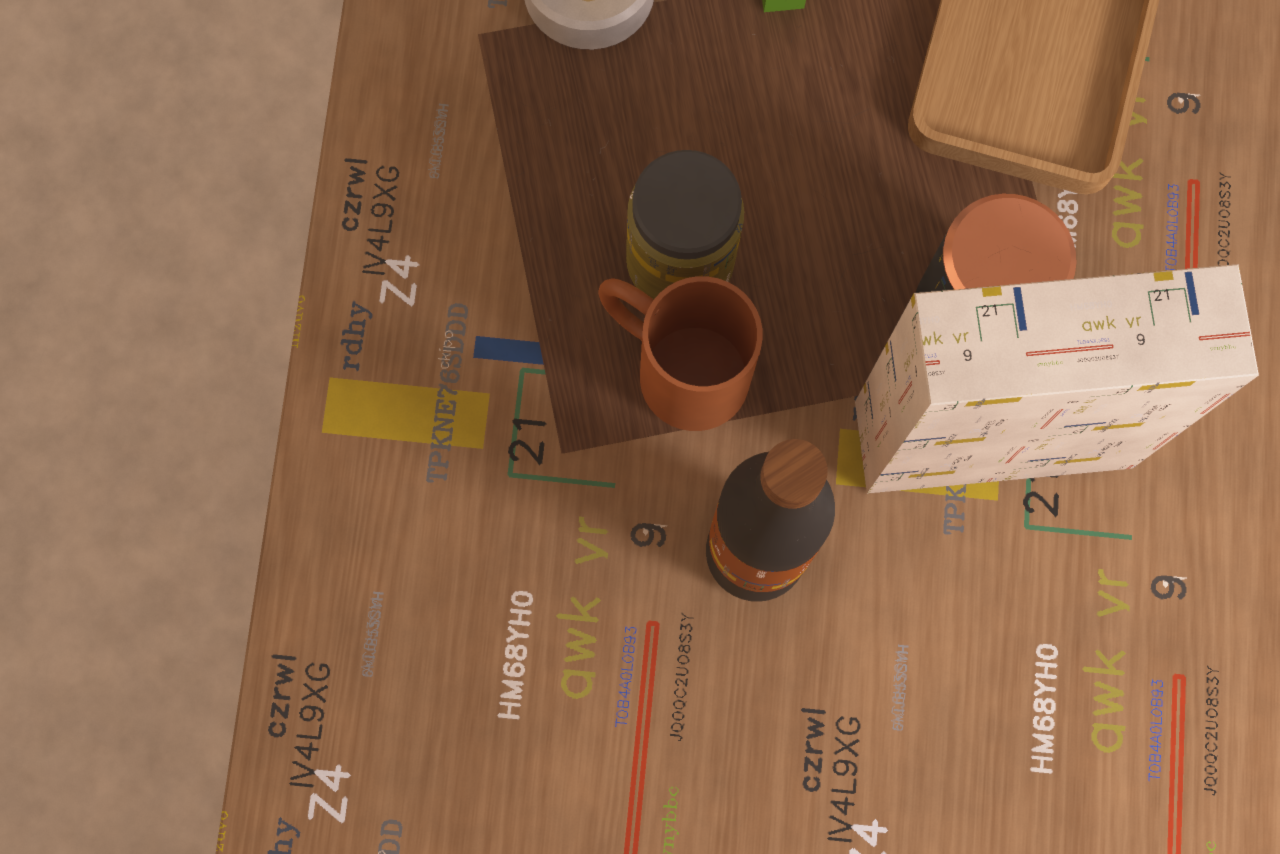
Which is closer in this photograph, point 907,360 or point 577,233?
point 907,360

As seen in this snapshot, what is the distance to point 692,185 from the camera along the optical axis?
1.00 meters

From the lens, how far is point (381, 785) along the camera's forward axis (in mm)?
1028

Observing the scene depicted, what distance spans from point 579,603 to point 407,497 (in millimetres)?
120

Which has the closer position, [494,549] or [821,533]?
[821,533]

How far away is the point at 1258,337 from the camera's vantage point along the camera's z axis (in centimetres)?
109.9

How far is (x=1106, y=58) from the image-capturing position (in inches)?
44.73

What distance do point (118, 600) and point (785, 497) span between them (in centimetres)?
122.5

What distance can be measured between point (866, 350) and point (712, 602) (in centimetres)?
18.1

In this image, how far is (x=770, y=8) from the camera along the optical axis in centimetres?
113.9

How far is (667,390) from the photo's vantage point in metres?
1.01

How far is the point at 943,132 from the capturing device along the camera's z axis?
1.12m

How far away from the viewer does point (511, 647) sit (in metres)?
1.05

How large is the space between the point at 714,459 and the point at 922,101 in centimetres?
25.8

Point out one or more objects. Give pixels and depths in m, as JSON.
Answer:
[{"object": "mug", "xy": [691, 347], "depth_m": 1.087}, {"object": "bottle", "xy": [770, 521], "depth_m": 0.888}]

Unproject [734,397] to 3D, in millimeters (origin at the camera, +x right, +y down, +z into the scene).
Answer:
(54, -17, 1026)

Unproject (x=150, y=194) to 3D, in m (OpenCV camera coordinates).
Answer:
(-0.542, -0.257, 1.988)

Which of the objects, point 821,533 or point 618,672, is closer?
point 821,533
